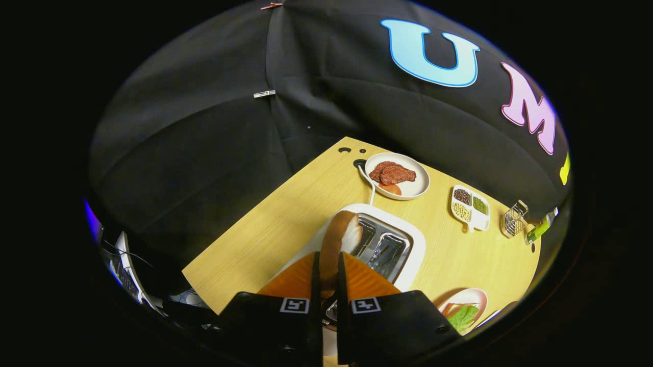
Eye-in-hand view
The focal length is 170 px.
| distance from camera to the point at (x=417, y=159) | 0.578 metres |
| the toaster at (x=403, y=239) z-depth | 0.167 metres |
| the point at (x=350, y=93) distance to camera | 0.527 metres |
| farther item, the point at (x=375, y=294) vs the point at (x=306, y=166) | the point at (x=306, y=166) |
| measured depth of the point at (x=214, y=175) | 0.557 metres |
| viewer distance to the point at (x=245, y=248) | 0.321 metres |
| viewer distance to the point at (x=225, y=271) | 0.273 metres |
